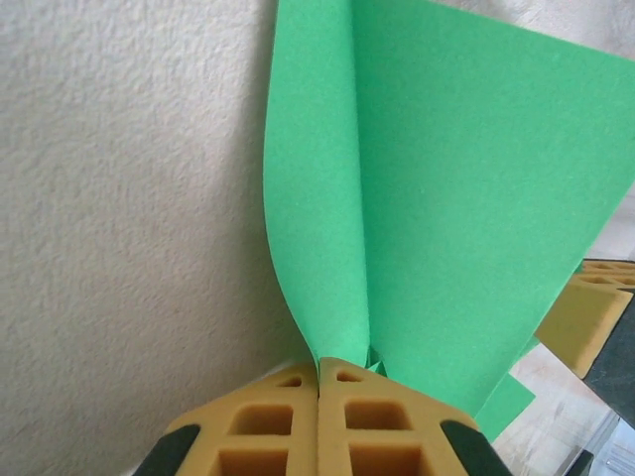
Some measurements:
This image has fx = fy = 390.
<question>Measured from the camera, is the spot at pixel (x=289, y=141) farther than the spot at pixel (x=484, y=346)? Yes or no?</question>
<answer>No.</answer>
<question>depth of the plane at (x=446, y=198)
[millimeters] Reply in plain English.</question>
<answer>Looks like 97 mm.</answer>
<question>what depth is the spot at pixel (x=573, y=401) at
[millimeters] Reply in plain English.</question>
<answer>Close to 363 mm.</answer>
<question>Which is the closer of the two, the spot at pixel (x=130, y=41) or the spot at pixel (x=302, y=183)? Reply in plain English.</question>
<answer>The closer one is the spot at pixel (x=130, y=41).</answer>
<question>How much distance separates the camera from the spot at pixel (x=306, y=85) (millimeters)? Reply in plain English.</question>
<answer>Approximately 85 mm.</answer>
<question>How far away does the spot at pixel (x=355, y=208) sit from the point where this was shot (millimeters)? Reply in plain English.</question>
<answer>Looks like 101 mm.</answer>
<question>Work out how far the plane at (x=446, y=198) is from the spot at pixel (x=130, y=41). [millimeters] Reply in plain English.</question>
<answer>approx 75 mm</answer>
